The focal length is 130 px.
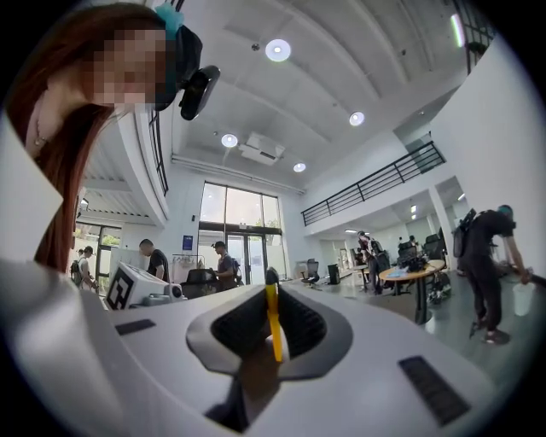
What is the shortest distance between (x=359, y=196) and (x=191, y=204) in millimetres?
5557

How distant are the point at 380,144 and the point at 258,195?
505.7 centimetres

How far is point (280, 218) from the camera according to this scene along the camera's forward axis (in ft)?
17.84

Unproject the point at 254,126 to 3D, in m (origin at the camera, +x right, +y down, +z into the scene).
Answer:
(-0.627, -2.966, 3.612)

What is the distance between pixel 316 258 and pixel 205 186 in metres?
5.41

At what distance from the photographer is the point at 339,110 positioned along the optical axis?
10.566 ft

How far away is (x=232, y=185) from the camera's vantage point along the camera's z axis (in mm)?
4734

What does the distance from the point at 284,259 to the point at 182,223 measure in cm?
380.7

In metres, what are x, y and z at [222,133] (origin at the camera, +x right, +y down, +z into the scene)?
(-1.707, -2.808, 3.624)

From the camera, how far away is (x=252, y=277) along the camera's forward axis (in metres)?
4.24

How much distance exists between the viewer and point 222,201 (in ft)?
14.55

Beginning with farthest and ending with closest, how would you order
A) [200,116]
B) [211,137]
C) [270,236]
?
[270,236], [211,137], [200,116]

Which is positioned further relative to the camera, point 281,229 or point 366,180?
point 281,229

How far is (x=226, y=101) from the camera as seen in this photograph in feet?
8.96

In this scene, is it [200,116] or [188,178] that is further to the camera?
[188,178]

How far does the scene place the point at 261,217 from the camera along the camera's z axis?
16.762 ft

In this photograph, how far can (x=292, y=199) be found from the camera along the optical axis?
5.97m

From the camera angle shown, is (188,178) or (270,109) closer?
(270,109)

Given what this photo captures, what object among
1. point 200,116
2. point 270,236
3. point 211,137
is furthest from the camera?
point 270,236

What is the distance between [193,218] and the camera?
11.772 ft

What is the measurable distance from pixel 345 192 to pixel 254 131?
3.86 m

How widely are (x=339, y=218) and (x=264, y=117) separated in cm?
427.6

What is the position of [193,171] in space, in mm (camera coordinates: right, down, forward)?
(-2872, -1697, 3992)
